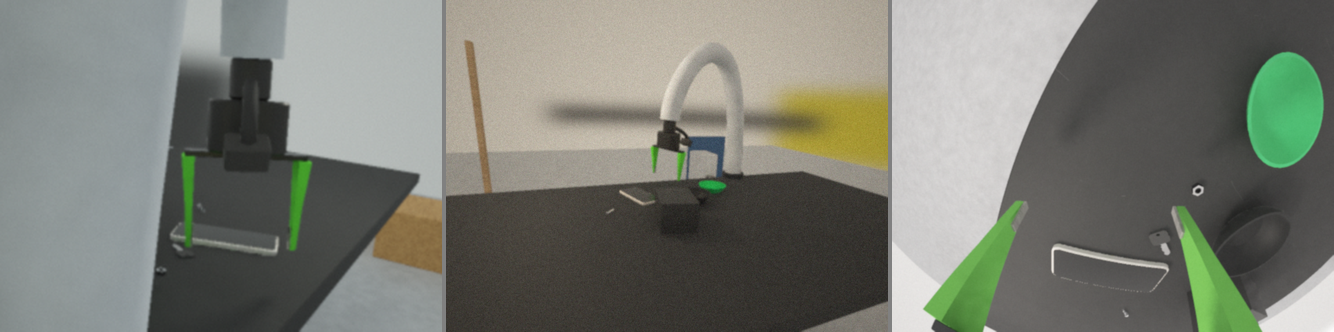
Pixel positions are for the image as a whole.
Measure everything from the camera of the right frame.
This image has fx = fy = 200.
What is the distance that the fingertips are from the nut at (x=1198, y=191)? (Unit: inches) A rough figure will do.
4 inches
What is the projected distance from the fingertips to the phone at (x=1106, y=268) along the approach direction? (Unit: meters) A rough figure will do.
0.03 meters
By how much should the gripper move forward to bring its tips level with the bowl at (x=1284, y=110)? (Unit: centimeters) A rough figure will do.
3 centimeters
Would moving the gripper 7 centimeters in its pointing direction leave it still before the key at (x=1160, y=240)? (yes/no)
No
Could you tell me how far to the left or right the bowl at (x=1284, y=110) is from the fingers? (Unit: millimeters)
Right by 158 millimeters
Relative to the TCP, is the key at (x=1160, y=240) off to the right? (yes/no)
Yes
